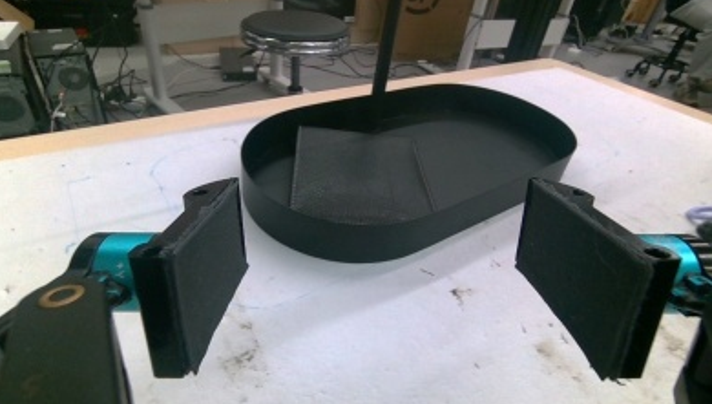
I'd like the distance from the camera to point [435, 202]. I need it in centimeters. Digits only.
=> 29
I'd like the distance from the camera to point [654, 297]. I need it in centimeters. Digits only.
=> 7
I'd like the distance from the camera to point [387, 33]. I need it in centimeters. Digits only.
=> 32
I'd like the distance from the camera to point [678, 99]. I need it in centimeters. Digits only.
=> 260
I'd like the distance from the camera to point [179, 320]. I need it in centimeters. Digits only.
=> 7
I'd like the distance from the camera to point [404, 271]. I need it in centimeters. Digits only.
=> 23
